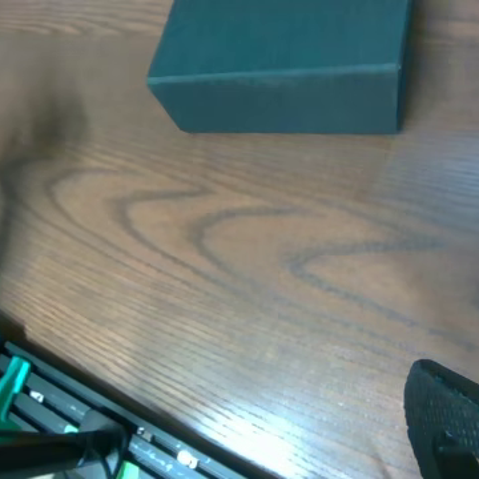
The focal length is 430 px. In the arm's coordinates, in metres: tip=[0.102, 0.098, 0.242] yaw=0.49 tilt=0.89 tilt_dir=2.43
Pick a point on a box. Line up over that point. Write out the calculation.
Box: pixel (270, 65)
Spot straight below the gripper: (334, 407)
Gap right in the picture ~ -0.007 m
Gap up in the picture ~ 0.238 m
Picture right, in the arm's axes = (cos(yaw), sin(yaw)) = (cos(0.49), sin(0.49)) = (0.882, 0.471)
Picture up, in the arm's axes = (-sin(yaw), cos(yaw)) = (-0.471, 0.882)
Move = gap right * picture right + gap up * picture up = -0.007 * (0.882, 0.471) + 0.238 * (-0.471, 0.882) = (-0.118, 0.207) m
New position = tip + move = (0.102, 0.098) + (-0.118, 0.207) = (-0.016, 0.305) m
Length of the move = sqrt((-0.118)**2 + 0.207**2) = 0.238 m
Lined up before moving (within 0.02 m)? 0.238 >= 0.02, so no
